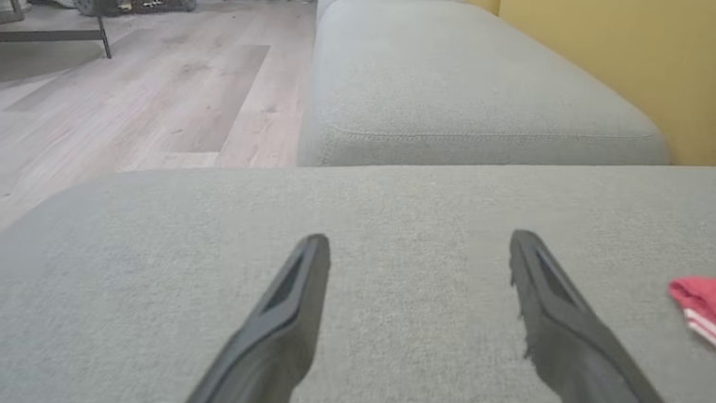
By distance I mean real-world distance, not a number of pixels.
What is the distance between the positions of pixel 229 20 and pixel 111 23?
625 mm

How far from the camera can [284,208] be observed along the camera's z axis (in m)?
0.384

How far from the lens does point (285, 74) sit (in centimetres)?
193.6

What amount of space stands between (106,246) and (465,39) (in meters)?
0.835

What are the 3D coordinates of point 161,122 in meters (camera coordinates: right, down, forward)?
(-0.600, -0.244, 1.494)

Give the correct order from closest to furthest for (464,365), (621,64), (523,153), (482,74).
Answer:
(464,365) → (523,153) → (482,74) → (621,64)

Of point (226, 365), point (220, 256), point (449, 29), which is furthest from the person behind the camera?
point (449, 29)

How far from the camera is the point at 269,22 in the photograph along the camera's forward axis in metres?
2.869

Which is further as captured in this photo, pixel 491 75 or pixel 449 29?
pixel 449 29

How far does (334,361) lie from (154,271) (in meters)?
0.147

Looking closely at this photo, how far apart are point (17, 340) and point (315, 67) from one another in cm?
75.9

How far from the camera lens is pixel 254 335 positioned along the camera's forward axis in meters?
0.079

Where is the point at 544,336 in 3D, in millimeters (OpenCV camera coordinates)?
(33, 24, 77)

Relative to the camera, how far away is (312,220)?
36.4 cm

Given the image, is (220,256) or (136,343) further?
(220,256)

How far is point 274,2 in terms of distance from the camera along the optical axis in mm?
3473

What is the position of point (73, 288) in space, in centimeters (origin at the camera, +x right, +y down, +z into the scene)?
(-17.9, 5.5, 30.8)

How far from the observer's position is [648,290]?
0.277m

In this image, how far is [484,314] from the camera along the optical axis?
0.266m

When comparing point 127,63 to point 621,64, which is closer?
point 621,64

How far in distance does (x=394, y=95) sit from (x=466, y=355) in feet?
1.662

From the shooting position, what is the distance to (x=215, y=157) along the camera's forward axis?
1.295 m

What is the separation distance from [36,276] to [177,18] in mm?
2889
